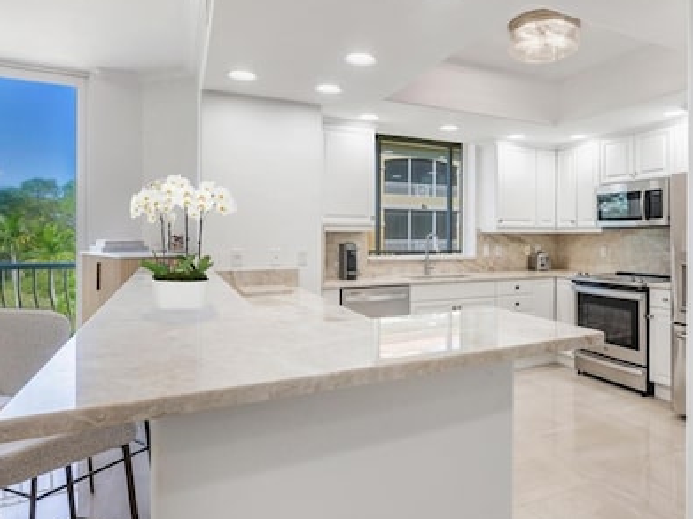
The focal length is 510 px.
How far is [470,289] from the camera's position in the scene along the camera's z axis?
4549 mm

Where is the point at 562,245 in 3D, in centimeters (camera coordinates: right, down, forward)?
(249, -16, 551)

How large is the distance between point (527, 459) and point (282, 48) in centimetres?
260

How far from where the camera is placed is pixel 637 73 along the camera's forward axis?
3299mm

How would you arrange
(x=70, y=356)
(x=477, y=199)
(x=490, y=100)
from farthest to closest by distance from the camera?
(x=477, y=199)
(x=490, y=100)
(x=70, y=356)

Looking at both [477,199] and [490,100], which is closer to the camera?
[490,100]

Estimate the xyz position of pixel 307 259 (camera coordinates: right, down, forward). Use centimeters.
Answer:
(-26, 0, 378)

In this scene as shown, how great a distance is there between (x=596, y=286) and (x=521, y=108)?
1699mm

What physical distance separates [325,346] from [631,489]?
220 cm

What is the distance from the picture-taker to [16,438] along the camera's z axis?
2.50 ft

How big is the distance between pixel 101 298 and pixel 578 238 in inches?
177

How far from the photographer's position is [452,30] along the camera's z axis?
7.32 ft

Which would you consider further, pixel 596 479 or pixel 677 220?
pixel 677 220

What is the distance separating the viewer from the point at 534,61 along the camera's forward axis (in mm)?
2799

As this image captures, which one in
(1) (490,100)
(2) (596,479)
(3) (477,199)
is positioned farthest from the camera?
(3) (477,199)

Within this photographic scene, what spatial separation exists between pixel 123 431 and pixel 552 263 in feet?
16.1

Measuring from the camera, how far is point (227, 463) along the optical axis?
41.9 inches

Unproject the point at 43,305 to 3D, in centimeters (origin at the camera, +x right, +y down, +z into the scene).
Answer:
(-242, 37, 458)

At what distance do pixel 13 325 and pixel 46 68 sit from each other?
9.83 ft

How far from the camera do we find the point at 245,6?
2108 millimetres

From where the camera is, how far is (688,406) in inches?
71.0

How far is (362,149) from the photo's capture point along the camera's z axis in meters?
4.47

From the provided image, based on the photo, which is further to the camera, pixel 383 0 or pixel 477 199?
pixel 477 199
